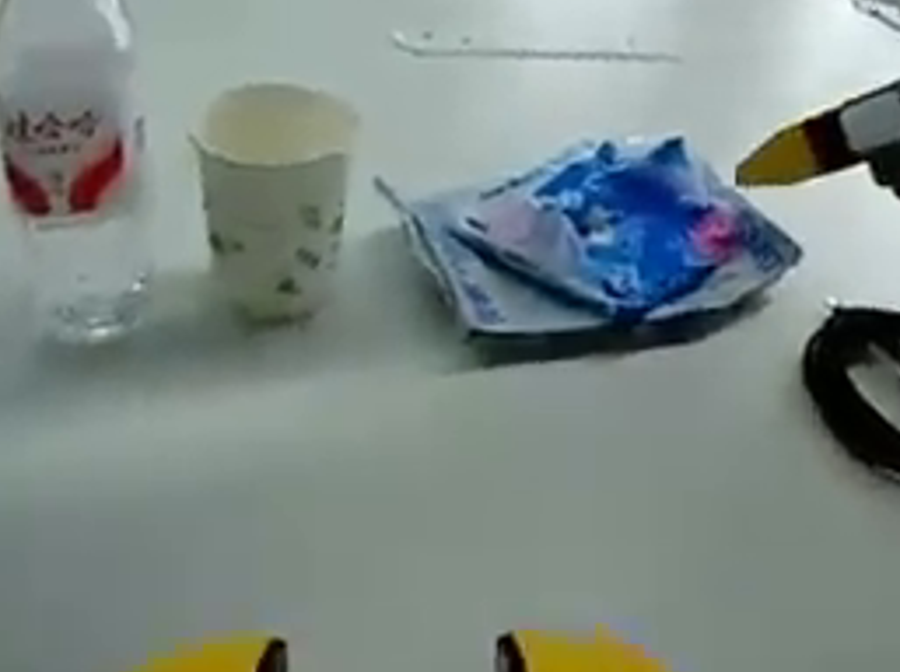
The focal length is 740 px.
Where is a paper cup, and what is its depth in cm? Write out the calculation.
Location: (267, 271)
Edge pixels: (274, 85), (274, 320)
Span in the image = 320 − 85 = 235 px
True span ≈ 10.0 cm
Depth = focal length × true span / span in the image = 740 × 10.0 / 235 = 31.5 cm
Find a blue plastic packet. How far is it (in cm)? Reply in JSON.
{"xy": [618, 225], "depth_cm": 35.7}
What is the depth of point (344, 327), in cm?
31.0
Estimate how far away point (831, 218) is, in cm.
45.0
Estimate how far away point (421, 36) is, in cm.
61.8
